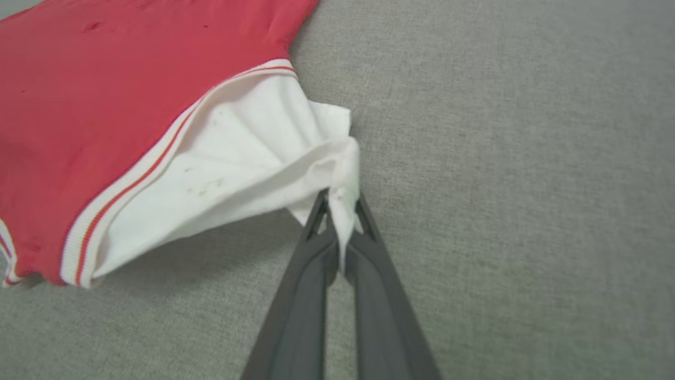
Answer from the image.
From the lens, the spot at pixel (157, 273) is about 0.15 m away.
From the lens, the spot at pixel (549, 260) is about 0.13 m away.
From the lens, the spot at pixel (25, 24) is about 0.29 m away.
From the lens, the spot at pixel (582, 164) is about 0.15 m away.
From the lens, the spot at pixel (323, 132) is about 0.16 m away.
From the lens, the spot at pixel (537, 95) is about 0.18 m away.
